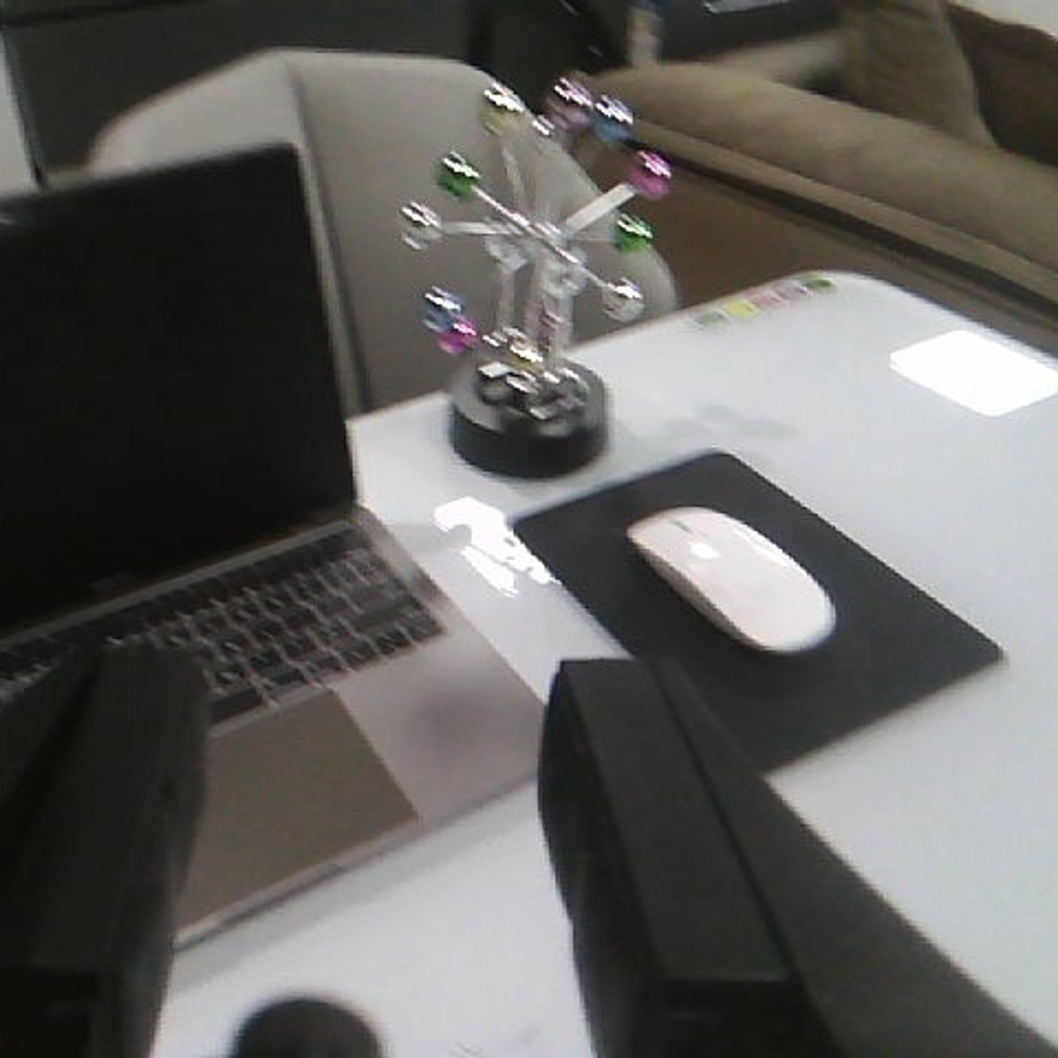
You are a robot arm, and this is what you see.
- What length does the white mouse @ x=732, y=574 have? No need to be exact.
- 11 centimetres.
